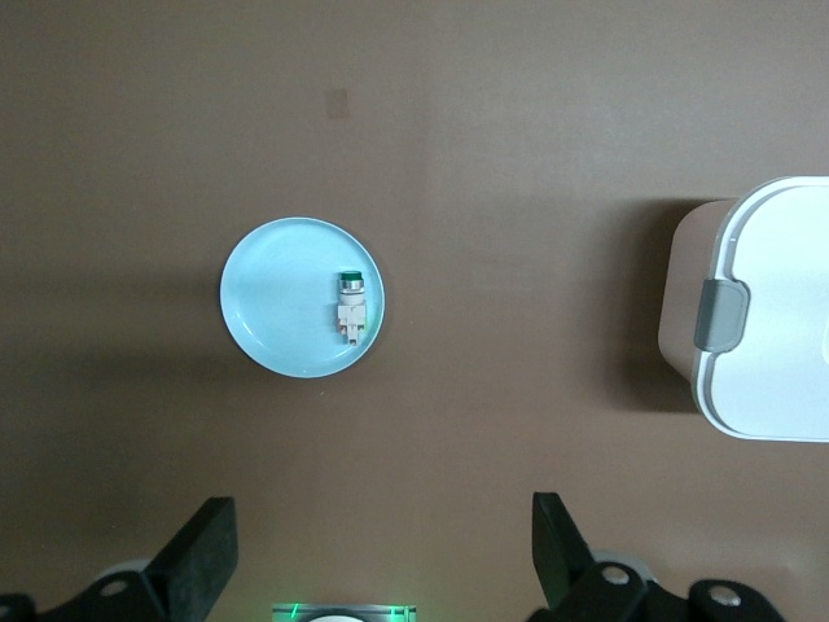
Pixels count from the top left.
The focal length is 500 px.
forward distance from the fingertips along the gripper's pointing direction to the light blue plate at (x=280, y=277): 0.418 meters.
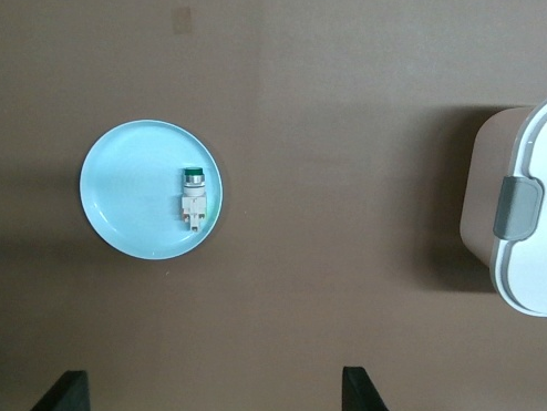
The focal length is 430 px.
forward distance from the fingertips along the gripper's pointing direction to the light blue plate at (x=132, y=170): 0.410 meters.
